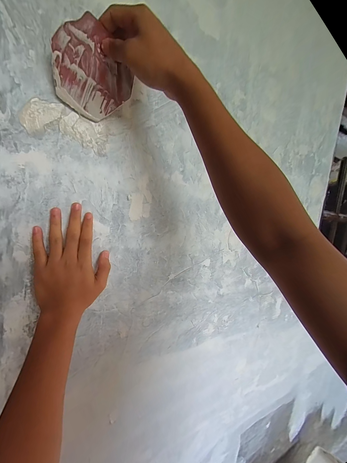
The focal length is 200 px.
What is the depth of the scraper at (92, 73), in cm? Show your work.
Endpoints: (59, 27), (111, 114)
True size ≈ 13.7 cm
Apparent size = √((111 - 59)² + (114 - 27)²) = 101 px
Depth = focal length × true size / apparent size = 200 × 13.7 / 101 = 27.1 cm
